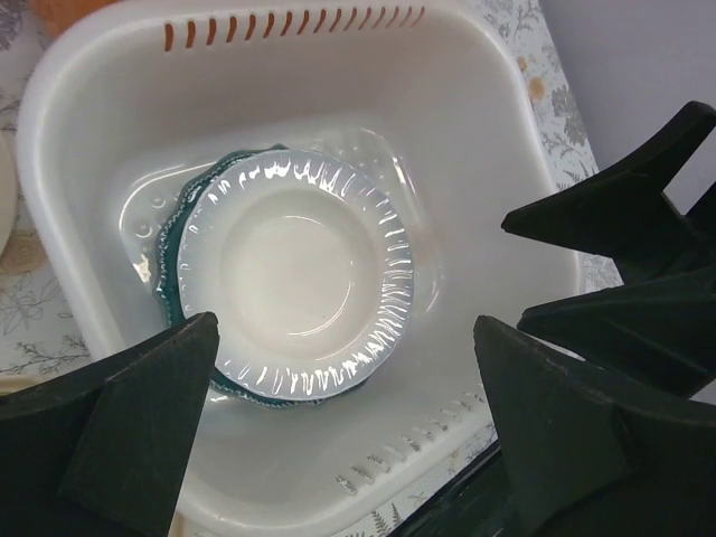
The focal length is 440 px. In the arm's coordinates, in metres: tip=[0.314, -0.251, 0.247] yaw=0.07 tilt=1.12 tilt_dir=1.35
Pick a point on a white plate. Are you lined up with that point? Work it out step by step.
White plate: pixel (294, 252)
Where the gripper would land, going straight down: (199, 336)
Error right in the picture ≈ 0.060 m
Error up in the picture ≈ 0.067 m
Picture right, in the arm's axes = (cos(yaw), sin(yaw)) = (cos(0.07), sin(0.07)) = (0.998, 0.070)
Picture up, in the arm's axes = (-sin(yaw), cos(yaw)) = (-0.070, 0.998)
Move = error right * picture right + error up * picture up = 0.060 * (0.998, 0.070) + 0.067 * (-0.070, 0.998) = (0.055, 0.071) m
Goal = tip + move = (0.314, -0.251) + (0.055, 0.071) = (0.369, -0.180) m
Distance to move = sqrt(0.055^2 + 0.071^2) = 0.090 m
Lined up (within 0.02 m)? 0.090 >= 0.02, so no
